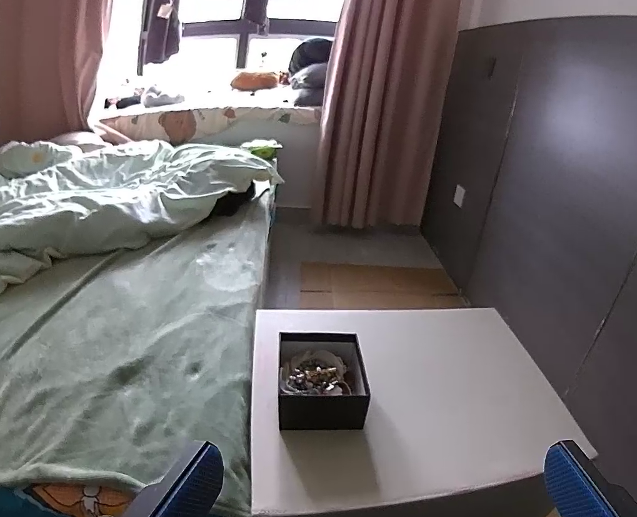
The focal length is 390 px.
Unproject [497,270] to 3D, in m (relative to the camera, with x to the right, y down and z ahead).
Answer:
(0.630, 0.028, 1.261)

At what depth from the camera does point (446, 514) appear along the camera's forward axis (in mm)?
348

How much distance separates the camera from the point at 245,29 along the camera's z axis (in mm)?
2400

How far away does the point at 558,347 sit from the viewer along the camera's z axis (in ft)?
2.90

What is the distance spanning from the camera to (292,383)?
43.8cm

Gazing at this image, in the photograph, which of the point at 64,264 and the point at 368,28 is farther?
the point at 368,28

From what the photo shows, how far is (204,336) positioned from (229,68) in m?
2.49

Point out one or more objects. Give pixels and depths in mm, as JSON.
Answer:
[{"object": "box", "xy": [324, 382], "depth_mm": 436}, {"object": "table", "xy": [441, 396], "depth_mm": 467}]

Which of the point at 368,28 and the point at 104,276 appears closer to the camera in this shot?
the point at 104,276

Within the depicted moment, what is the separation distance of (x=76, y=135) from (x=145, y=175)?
2.536 feet

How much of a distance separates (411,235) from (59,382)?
6.197ft

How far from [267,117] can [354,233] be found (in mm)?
768

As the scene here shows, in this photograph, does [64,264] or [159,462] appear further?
[64,264]

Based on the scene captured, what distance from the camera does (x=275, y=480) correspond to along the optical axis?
346 mm

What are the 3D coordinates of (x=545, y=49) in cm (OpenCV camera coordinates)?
(68.2, -73.2, 96.6)

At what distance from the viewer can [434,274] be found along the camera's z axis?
1.70m

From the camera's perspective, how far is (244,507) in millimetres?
332

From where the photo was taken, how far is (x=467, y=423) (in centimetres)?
42.3
